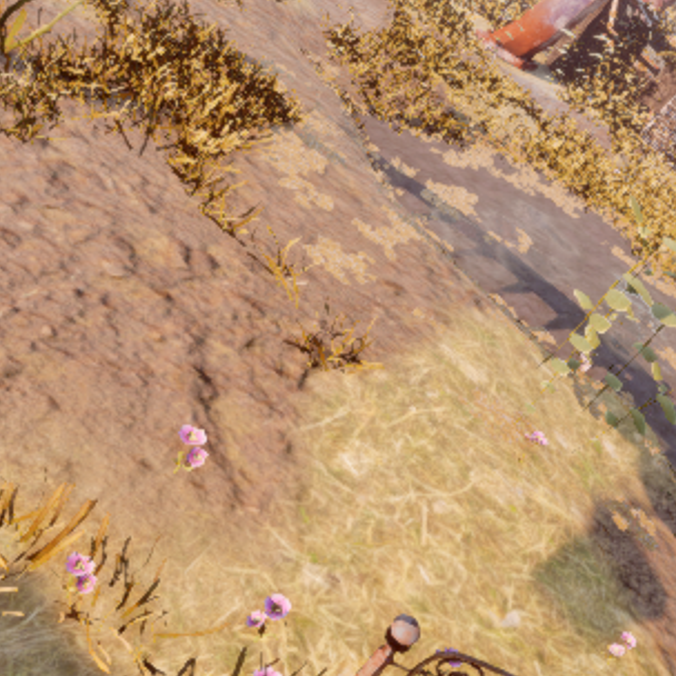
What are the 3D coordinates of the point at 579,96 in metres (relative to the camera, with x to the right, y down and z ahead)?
(8.69, -8.60, 24.47)

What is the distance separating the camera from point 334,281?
7.84 m

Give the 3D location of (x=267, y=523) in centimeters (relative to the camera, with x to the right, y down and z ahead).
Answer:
(-44, 127, 496)

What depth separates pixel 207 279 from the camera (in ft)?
22.5

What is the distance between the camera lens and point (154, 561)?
445cm

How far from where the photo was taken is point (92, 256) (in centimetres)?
640

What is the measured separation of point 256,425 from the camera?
5.64 meters

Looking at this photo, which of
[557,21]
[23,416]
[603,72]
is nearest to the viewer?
[23,416]

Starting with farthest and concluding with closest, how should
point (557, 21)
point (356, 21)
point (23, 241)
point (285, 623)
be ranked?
point (557, 21) > point (356, 21) > point (23, 241) > point (285, 623)

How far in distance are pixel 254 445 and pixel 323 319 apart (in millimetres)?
2022

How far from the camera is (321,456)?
5661mm

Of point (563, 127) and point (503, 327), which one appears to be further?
point (563, 127)

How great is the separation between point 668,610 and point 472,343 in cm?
352

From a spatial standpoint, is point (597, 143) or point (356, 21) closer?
point (356, 21)

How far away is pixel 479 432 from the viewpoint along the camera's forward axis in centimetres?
681

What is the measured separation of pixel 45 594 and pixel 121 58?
23.7 feet

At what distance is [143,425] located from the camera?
17.1 feet

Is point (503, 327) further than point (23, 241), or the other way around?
point (503, 327)

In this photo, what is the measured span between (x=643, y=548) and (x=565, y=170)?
1289cm

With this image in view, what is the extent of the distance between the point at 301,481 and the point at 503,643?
1.87 meters

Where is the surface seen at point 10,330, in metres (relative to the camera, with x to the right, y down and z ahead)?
(-2.24, -0.05, 5.46)

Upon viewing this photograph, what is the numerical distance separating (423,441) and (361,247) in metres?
3.19

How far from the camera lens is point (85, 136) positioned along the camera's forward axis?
7.88 m
